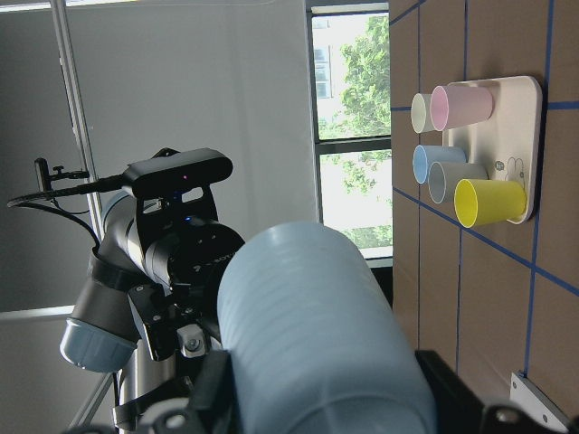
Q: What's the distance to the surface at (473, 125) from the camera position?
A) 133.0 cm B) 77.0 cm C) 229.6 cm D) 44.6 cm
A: B
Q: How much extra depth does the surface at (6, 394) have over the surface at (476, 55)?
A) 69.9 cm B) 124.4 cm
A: B
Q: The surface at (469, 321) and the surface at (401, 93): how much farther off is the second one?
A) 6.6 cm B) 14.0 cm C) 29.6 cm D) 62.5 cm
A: C
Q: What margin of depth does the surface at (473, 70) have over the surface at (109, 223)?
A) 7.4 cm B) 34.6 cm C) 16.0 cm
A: B
